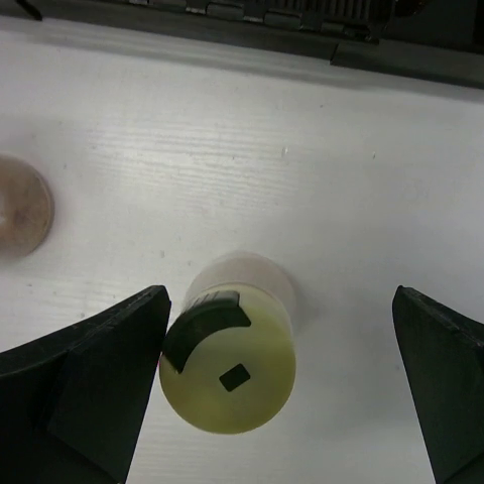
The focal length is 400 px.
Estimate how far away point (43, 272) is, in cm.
23.3
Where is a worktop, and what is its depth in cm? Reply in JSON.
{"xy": [382, 192], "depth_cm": 24.0}
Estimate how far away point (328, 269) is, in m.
0.240
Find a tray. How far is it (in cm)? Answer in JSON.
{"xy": [444, 55], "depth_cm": 19.9}
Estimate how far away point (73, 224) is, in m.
0.233
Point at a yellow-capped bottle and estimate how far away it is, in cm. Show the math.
Position in the image: (226, 373)
Edge pixels: (164, 343), (292, 343)
Size in pixels = 292 - 164 = 128 px
True size ~ 4.2 cm
Distance from the camera = focal length * true size / size in pixels = 400 * 4.2 / 128 = 13.1 cm
